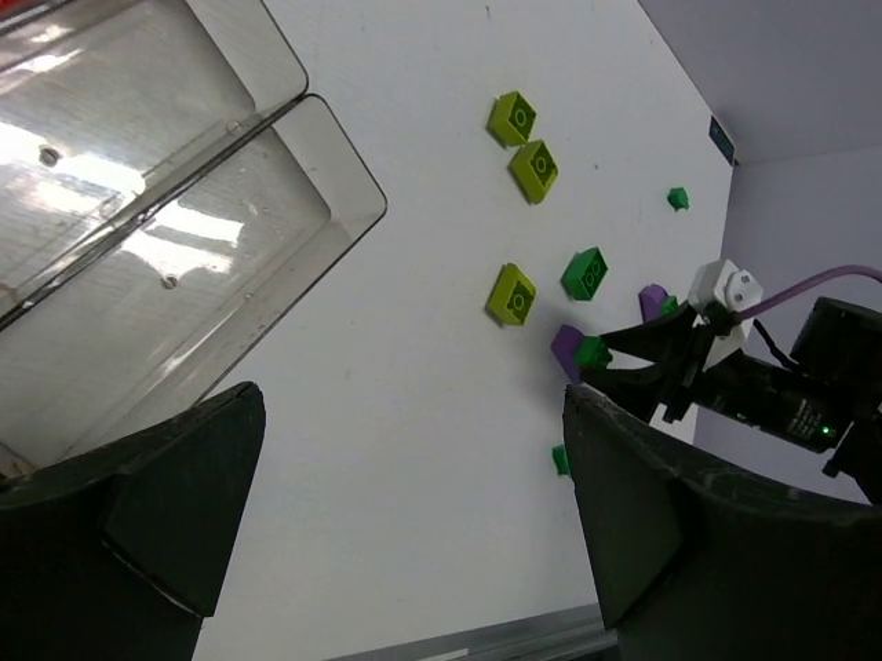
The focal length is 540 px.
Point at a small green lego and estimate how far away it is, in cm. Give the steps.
Pixel: (513, 295)
Endpoints: (500, 323), (523, 274)
Size in the image = √((523 - 500)² + (323 - 274)²) = 54 px
Actual size ≈ 4.7 cm
Distance = focal length · actual size / size in the image = 540 · 4.7 / 54 = 47.0 cm
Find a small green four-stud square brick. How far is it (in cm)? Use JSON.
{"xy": [593, 354], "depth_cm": 53.6}
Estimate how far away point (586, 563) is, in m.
0.628
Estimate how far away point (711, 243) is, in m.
0.823
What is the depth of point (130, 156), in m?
0.281
